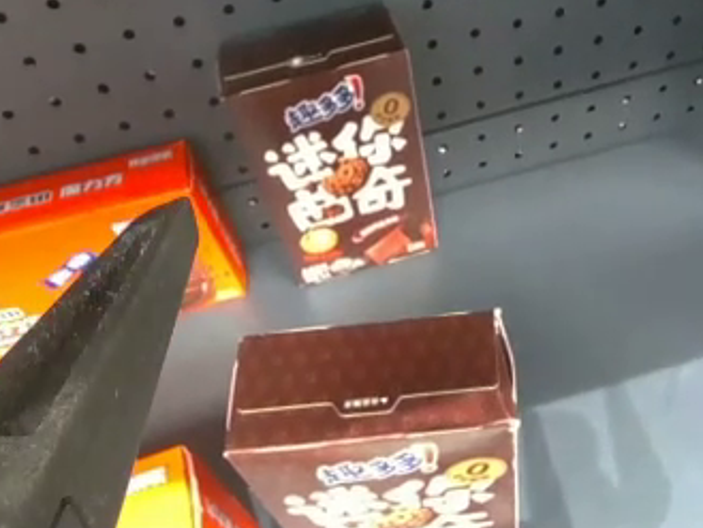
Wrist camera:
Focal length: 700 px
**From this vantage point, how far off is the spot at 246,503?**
I'd say 362mm.

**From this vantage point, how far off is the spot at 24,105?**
I'd say 371mm.

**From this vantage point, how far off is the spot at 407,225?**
I'd say 426mm.

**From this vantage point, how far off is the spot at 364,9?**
I'd say 365mm.

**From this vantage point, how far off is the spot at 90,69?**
I'd say 363mm.

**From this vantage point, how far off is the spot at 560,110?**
I'd say 442mm.

